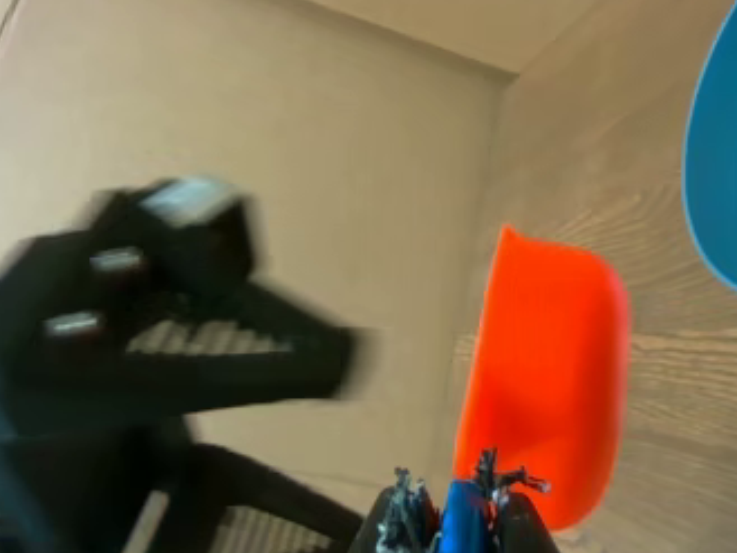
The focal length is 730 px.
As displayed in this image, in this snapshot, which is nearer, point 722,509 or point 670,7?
point 722,509

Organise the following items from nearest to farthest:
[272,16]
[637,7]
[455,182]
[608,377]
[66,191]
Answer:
[608,377] → [637,7] → [66,191] → [272,16] → [455,182]

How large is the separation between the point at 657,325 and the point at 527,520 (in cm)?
47.8

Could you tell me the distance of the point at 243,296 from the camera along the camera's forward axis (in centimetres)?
18.2

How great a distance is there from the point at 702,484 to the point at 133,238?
385mm

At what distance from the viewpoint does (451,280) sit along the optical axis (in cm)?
103.2

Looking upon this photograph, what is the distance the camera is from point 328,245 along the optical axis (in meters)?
0.983

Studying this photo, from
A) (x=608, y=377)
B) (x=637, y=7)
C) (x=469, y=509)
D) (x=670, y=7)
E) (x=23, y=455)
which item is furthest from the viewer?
(x=637, y=7)

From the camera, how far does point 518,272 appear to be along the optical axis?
0.141m

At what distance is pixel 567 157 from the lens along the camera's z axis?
2.464 feet

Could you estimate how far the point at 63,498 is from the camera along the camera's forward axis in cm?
19.3

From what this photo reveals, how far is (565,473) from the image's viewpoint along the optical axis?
13.0 cm

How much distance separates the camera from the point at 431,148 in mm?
1029

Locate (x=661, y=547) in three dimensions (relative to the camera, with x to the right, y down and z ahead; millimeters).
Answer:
(191, 177, 455)

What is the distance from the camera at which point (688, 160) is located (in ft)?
1.105

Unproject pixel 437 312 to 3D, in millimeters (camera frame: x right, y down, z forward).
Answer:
(100, 50, 1024)

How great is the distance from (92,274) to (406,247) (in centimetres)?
85.0

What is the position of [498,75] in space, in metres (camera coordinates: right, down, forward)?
(0.185, -0.286, 1.011)

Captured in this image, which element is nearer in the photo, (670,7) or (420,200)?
(670,7)

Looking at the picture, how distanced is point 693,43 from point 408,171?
51.4 centimetres

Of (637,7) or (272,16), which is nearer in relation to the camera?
(637,7)

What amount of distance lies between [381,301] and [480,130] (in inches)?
11.45

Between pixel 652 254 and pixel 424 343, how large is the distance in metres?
0.507
